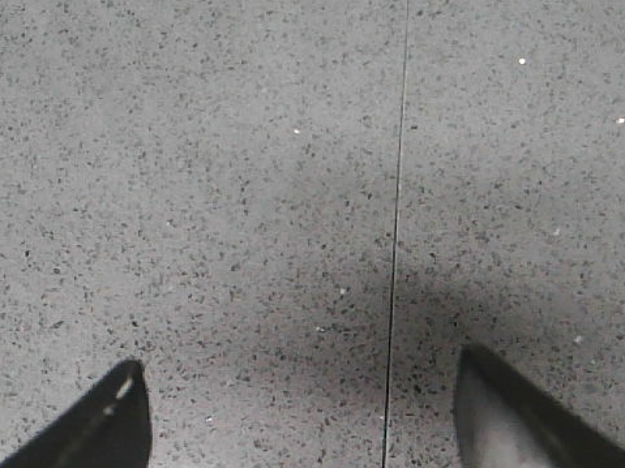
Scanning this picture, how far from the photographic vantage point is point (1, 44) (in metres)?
0.320

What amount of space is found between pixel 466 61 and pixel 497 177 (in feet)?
0.208

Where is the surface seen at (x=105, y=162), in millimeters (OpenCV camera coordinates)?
(-101, -35, 311)

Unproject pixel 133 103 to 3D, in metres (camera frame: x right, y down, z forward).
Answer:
(-0.089, -0.065, 0.318)

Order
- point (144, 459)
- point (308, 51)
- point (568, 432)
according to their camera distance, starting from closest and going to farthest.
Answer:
point (568, 432)
point (144, 459)
point (308, 51)

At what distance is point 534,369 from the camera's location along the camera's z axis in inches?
11.91

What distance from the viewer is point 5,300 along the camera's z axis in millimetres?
294

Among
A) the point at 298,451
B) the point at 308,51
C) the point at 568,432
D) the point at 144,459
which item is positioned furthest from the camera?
the point at 308,51

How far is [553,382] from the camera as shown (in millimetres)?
302

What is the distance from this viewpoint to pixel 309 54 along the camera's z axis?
33.0 centimetres

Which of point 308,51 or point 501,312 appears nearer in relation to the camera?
point 501,312

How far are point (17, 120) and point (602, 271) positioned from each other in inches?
11.52

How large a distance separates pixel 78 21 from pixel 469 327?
0.246 meters

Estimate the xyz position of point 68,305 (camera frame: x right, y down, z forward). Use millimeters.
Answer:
(-112, 33, 295)

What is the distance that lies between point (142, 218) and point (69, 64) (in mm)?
88

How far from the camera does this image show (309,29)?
1.090ft

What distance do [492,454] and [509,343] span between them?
21.7 cm

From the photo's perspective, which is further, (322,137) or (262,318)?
(322,137)

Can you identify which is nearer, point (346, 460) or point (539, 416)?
point (539, 416)

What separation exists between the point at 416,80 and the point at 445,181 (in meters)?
0.055

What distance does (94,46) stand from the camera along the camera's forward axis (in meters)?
0.323

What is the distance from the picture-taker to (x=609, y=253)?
1.038 ft

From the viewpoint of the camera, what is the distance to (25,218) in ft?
0.993
